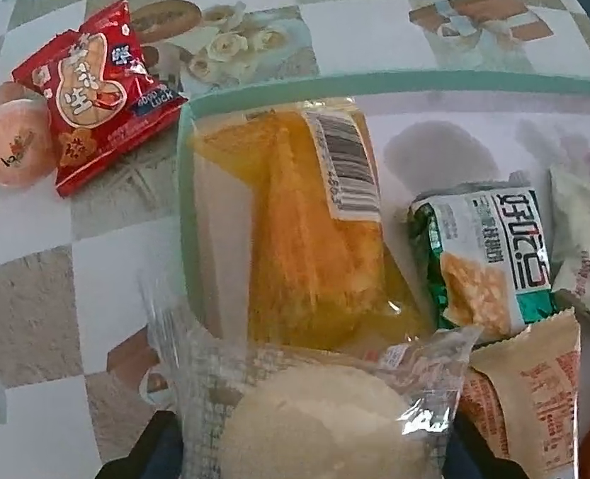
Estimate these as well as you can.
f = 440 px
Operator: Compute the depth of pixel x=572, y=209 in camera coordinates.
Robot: Maybe 6.7 inches.
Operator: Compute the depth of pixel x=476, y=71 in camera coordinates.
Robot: Maybe 7.2 inches.
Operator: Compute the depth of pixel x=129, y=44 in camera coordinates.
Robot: Maybe 7.8 inches.
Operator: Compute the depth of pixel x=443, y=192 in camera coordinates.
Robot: Maybe 6.8 inches.
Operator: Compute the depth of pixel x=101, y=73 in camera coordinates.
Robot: Maybe 7.2 inches.
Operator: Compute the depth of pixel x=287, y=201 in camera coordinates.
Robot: Maybe 5.4 inches.
